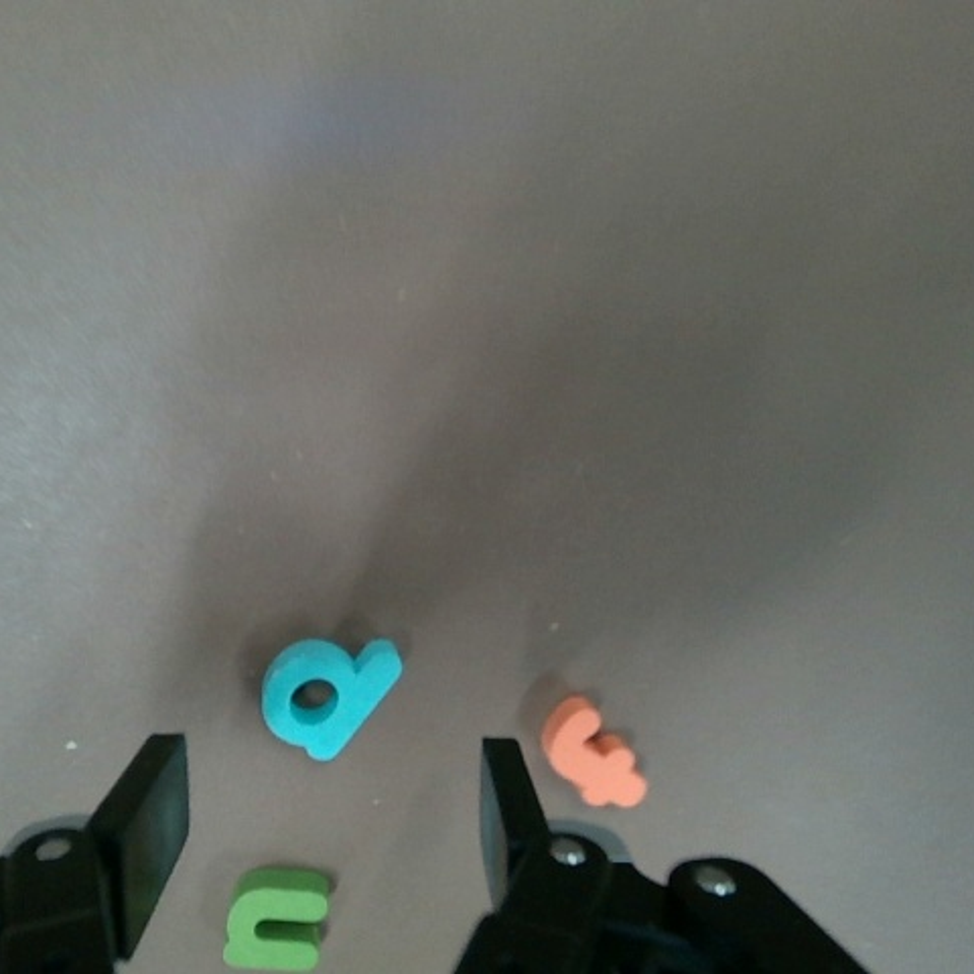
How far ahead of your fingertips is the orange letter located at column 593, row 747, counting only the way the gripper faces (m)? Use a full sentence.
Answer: Along the gripper's pointing direction, the orange letter located at column 593, row 747 lies ahead of the fingertips by 0.030m.
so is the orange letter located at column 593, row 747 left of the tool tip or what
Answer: nope
